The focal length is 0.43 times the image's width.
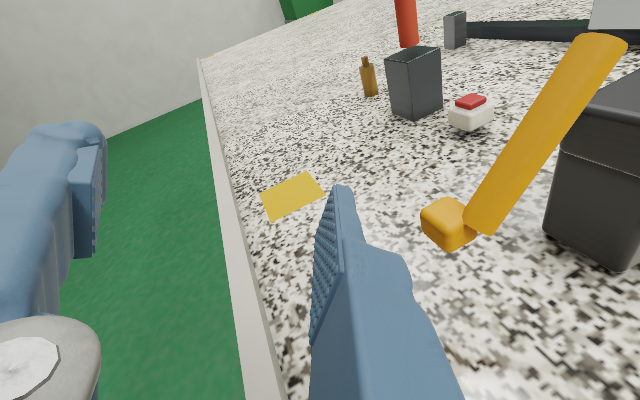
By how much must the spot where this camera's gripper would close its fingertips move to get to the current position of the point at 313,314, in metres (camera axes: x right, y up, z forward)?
(-0.003, -0.032, -0.052)

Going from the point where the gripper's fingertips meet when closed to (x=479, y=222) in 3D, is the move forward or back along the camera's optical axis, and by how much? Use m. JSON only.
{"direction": "back", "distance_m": 0.020}

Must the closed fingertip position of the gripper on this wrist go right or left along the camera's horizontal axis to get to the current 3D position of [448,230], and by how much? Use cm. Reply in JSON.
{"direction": "right", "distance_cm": 5.7}

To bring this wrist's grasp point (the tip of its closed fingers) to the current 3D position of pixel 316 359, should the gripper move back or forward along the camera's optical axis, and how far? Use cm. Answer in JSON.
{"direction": "back", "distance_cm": 6.5}

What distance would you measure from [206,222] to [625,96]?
205.8 centimetres

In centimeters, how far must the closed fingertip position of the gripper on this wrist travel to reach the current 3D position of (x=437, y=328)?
11.1

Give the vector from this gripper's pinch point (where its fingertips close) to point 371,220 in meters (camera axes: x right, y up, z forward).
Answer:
(0.048, -0.014, 0.127)

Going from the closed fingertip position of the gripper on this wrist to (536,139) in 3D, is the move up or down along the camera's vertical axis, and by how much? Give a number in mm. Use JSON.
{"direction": "up", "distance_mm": 29}

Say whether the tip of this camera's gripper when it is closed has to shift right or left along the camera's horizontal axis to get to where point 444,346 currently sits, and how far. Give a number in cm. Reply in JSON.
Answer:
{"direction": "right", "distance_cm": 7.3}

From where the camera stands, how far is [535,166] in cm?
11.5

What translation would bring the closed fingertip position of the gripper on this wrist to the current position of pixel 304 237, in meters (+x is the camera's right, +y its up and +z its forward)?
(-0.016, -0.032, 0.137)

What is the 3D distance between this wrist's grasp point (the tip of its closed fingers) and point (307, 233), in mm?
143

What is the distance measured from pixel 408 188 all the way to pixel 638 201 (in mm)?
164

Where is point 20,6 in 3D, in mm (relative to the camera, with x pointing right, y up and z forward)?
(-4150, 2681, 3957)

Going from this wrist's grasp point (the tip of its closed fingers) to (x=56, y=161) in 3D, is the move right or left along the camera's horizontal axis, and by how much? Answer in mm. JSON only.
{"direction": "left", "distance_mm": 77}

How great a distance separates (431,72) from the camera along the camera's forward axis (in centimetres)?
36.3

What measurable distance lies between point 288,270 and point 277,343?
2.52 inches

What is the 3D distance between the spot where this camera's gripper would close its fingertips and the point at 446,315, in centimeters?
11.3

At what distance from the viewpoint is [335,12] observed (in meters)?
1.71

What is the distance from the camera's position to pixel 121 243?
82.47 inches
